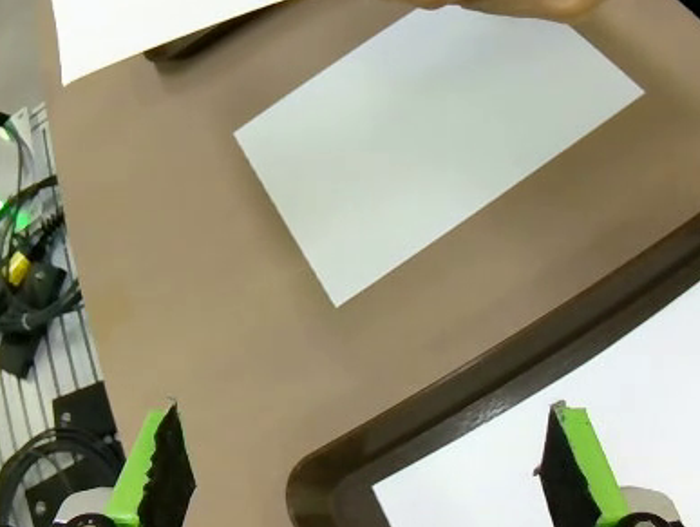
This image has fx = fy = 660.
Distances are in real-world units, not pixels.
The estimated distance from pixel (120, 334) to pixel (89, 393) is 195 mm.
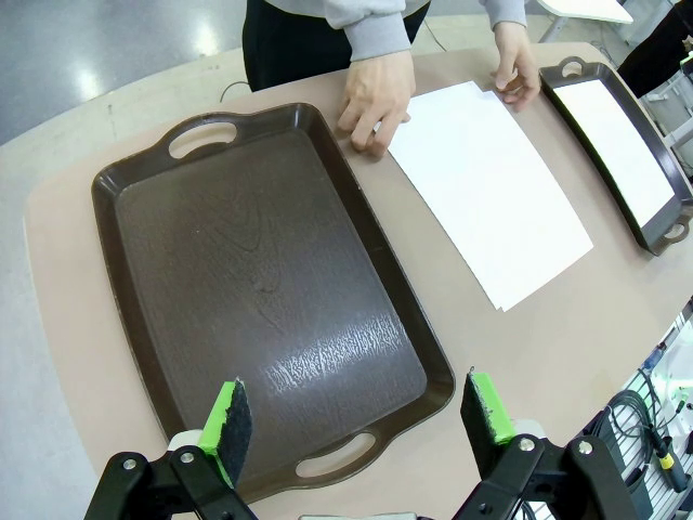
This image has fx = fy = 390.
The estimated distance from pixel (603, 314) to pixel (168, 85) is 1719 mm.
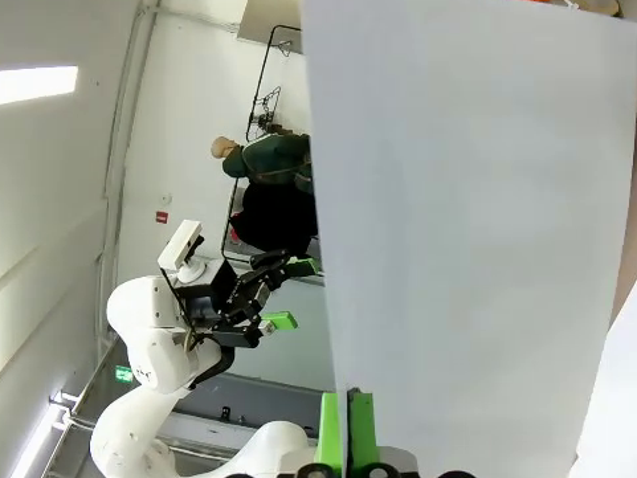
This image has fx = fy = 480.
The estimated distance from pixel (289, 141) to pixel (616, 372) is 3130 mm.
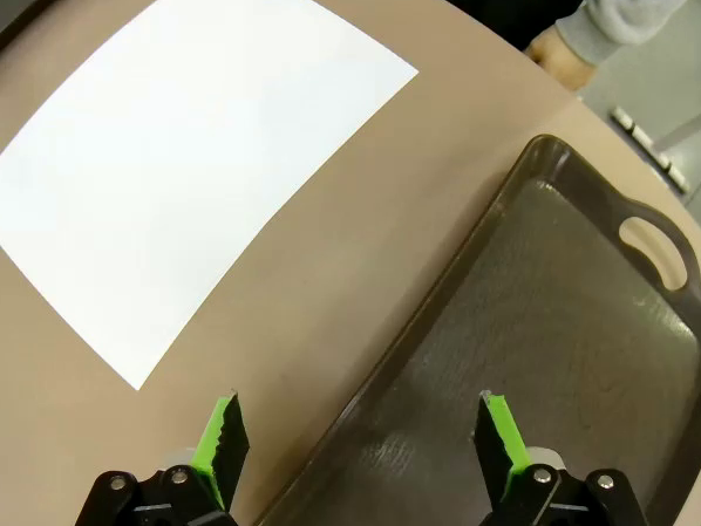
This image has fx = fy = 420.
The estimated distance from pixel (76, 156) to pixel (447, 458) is 323 mm.
